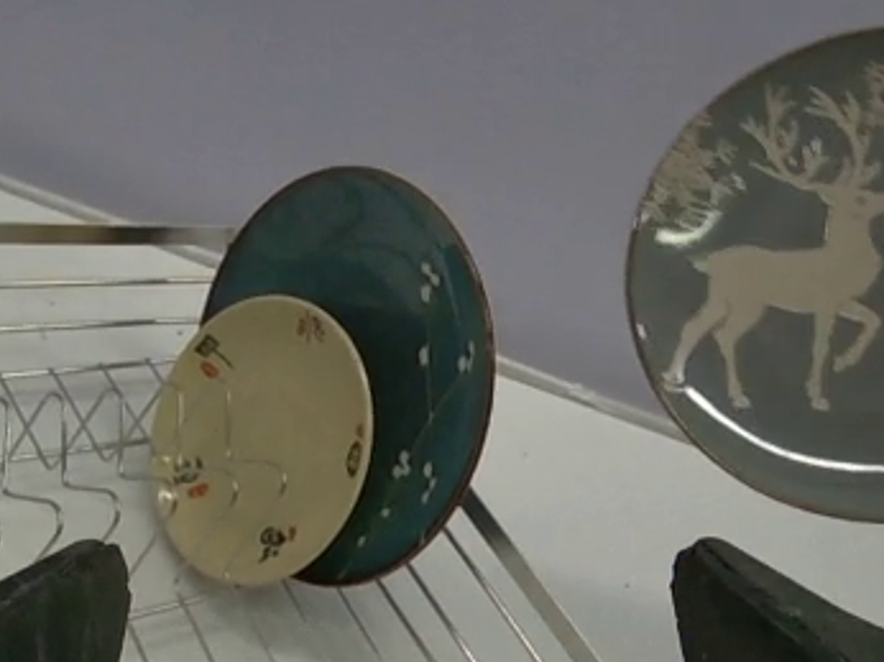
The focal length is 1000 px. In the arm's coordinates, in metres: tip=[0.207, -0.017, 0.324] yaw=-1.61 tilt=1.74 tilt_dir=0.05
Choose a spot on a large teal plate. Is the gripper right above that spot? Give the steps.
Large teal plate: at (356, 241)
Spot straight below the gripper: below the picture
Offset right in the picture ≈ 0.024 m
Offset up in the picture ≈ 0.338 m
Picture right, in the arm's axes = (cos(yaw), sin(yaw)) = (cos(-1.61), sin(-1.61)) = (-0.039, -0.999)
Picture up, in the arm's axes = (-sin(yaw), cos(yaw)) = (0.999, -0.039)
Move = offset right × picture right + offset up × picture up = 0.024 × (-0.039, -0.999) + 0.338 × (0.999, -0.039) = (0.337, -0.037) m
Target = tip + move = (0.207, -0.017) + (0.337, -0.037) = (0.544, -0.054) m
Distance to move = √(0.337² + (-0.037)²) = 0.339 m
Lined up (within 0.02 m)? 0.339 ≥ 0.02, so no
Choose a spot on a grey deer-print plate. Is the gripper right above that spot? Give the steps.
Grey deer-print plate: at (877, 238)
Spot straight below the gripper: below the picture
Offset right in the picture ≈ 0.206 m
Offset up in the picture ≈ 0.263 m
Picture right, in the arm's axes = (cos(yaw), sin(yaw)) = (cos(-1.61), sin(-1.61)) = (-0.039, -0.999)
Picture up, in the arm's axes = (-sin(yaw), cos(yaw)) = (0.999, -0.039)
Move = offset right × picture right + offset up × picture up = 0.206 × (-0.039, -0.999) + 0.263 × (0.999, -0.039) = (0.255, -0.216) m
Target = tip + move = (0.207, -0.017) + (0.255, -0.216) = (0.462, -0.233) m
Distance to move = √(0.255² + (-0.216)²) = 0.334 m
Lined up (within 0.02 m)? 0.334 ≥ 0.02, so no
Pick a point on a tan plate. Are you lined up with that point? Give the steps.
Tan plate: at (264, 420)
Spot straight below the gripper: below the picture
Offset right in the picture ≈ 0.014 m
Offset up in the picture ≈ 0.304 m
Picture right, in the arm's axes = (cos(yaw), sin(yaw)) = (cos(-1.61), sin(-1.61)) = (-0.039, -0.999)
Picture up, in the arm's axes = (-sin(yaw), cos(yaw)) = (0.999, -0.039)
Move = offset right × picture right + offset up × picture up = 0.014 × (-0.039, -0.999) + 0.304 × (0.999, -0.039) = (0.303, -0.026) m
Target = tip + move = (0.207, -0.017) + (0.303, -0.026) = (0.510, -0.043) m
Distance to move = √(0.303² + (-0.026)²) = 0.304 m
Lined up (within 0.02 m)? 0.304 ≥ 0.02, so no
